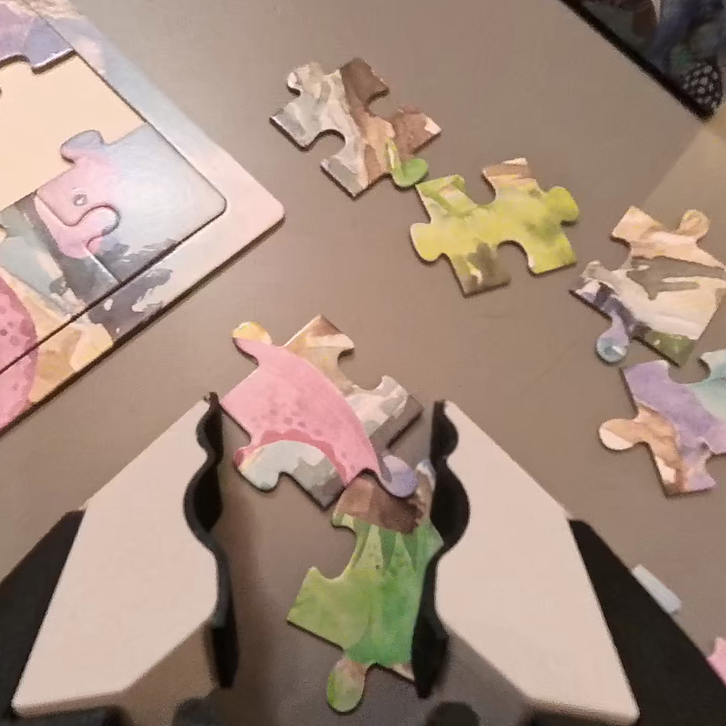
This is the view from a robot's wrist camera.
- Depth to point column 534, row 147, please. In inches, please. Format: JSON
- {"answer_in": 8.4}
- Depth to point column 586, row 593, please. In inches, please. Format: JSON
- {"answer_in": 2.9}
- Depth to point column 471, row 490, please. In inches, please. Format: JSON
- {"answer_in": 3.7}
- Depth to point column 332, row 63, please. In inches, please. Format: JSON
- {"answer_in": 8.5}
